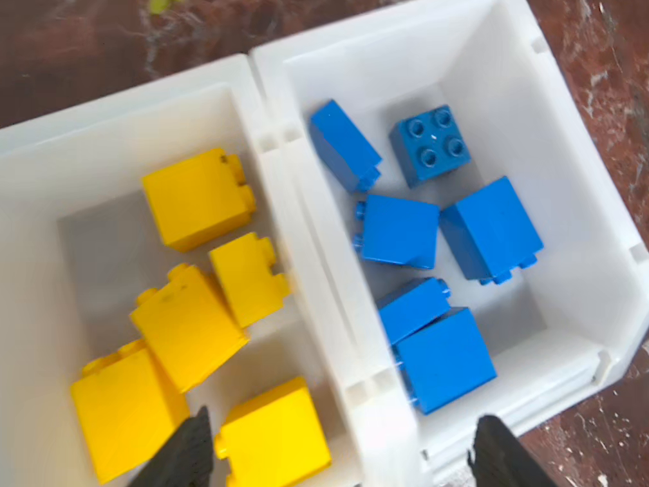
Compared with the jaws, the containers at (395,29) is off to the right.
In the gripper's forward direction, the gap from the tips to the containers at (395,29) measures 12.5 cm.
